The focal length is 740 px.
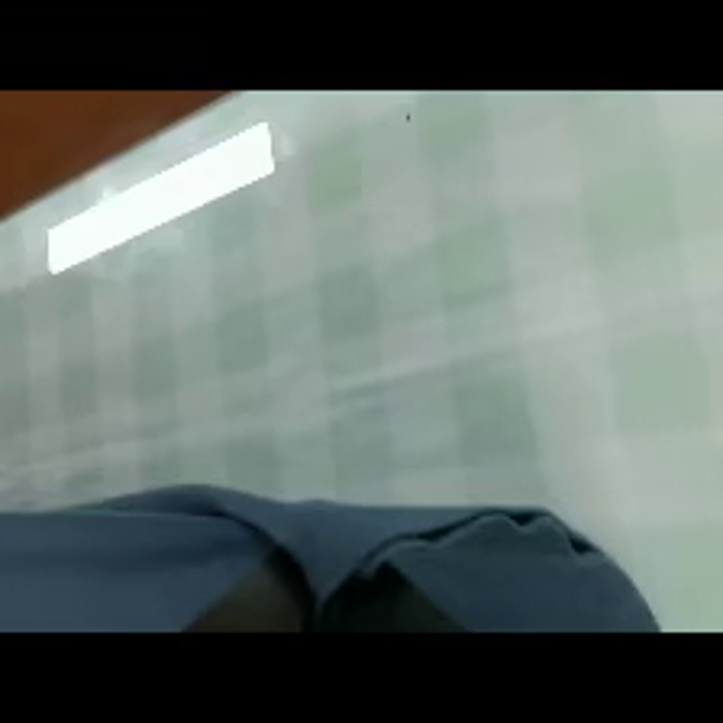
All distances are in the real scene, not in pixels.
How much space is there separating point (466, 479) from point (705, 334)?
0.13 meters

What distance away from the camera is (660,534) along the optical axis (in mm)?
331

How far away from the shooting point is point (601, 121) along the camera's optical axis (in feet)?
1.20

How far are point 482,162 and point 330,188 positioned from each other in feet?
0.31

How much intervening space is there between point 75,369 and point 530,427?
350mm

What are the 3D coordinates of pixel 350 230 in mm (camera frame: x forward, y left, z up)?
(439, -22, 102)

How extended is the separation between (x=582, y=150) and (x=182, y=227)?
10.54 inches

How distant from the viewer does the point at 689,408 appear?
0.33 m

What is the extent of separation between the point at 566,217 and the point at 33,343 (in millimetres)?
418

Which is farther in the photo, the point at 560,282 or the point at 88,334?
the point at 88,334

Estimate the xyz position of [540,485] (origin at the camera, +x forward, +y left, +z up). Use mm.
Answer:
(363, -111, -41)

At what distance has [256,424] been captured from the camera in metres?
0.46

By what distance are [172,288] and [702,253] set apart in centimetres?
32.7

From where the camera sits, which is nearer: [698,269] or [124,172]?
[698,269]

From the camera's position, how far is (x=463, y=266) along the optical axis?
399 millimetres

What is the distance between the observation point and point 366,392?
42.3cm

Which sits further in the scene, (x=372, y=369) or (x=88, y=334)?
(x=88, y=334)

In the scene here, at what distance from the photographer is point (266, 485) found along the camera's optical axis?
1.488ft

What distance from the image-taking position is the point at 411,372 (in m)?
0.41

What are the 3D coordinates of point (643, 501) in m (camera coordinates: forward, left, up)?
(0.336, -0.150, -0.046)

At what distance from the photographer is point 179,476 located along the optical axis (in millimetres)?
494
